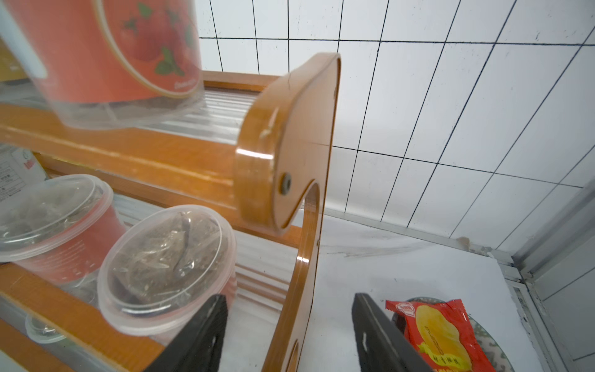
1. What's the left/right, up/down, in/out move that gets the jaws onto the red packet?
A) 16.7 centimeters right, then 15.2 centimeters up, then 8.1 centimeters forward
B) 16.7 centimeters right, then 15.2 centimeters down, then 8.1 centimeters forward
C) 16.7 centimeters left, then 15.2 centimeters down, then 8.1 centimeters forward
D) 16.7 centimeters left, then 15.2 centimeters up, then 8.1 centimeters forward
B
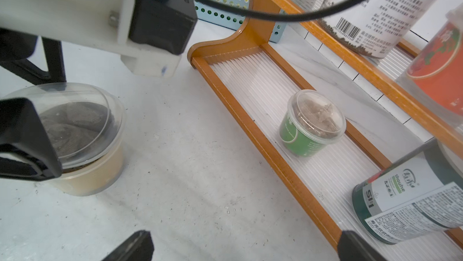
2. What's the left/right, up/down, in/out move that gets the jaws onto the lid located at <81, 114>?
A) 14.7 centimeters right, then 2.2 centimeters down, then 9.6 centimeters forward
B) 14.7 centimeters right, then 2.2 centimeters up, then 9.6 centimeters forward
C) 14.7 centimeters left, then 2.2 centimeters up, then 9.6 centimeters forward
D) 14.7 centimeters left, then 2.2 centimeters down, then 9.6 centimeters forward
C
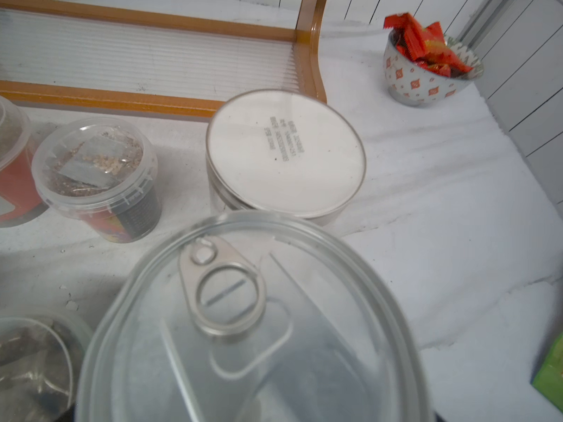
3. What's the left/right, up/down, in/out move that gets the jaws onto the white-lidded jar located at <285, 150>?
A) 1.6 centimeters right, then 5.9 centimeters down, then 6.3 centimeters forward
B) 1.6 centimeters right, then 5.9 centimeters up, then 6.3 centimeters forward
B
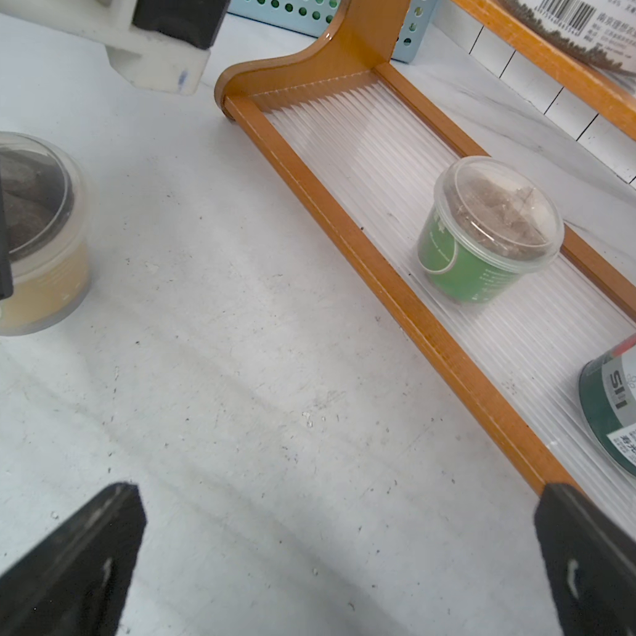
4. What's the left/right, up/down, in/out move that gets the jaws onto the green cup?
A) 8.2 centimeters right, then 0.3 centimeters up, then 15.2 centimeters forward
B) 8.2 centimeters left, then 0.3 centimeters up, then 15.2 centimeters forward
A
